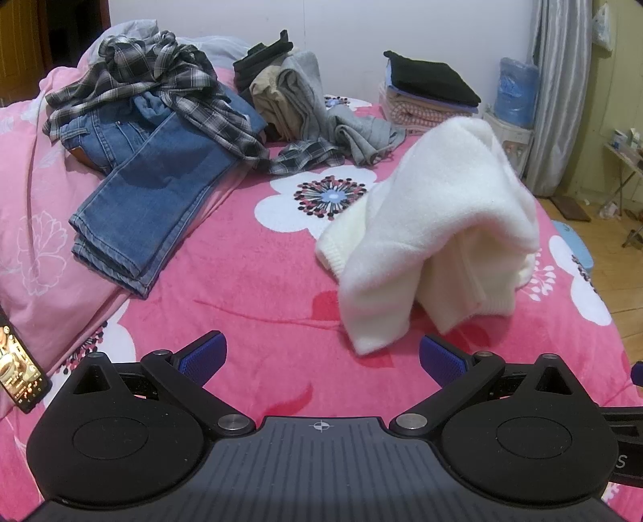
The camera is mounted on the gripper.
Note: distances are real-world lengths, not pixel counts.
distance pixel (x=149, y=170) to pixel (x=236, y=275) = 21.5 cm
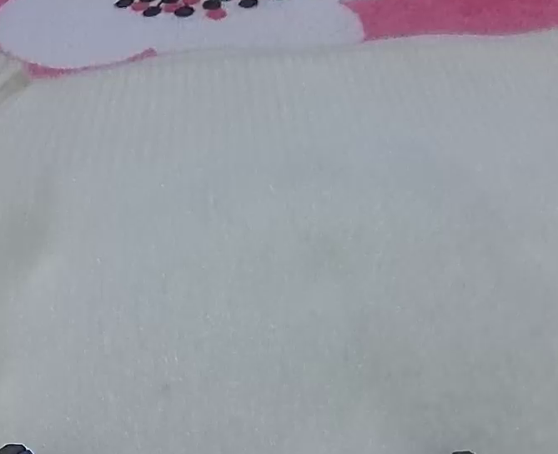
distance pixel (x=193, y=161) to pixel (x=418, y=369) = 10.2 cm
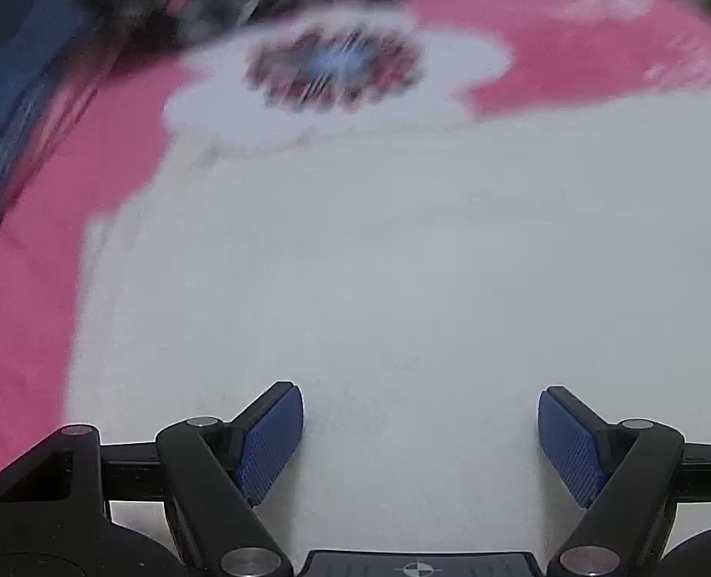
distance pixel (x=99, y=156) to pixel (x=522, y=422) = 28.6 cm
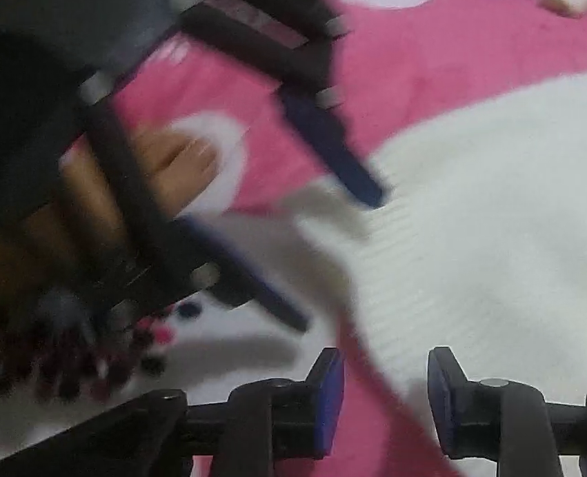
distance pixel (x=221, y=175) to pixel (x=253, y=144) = 2.8 cm
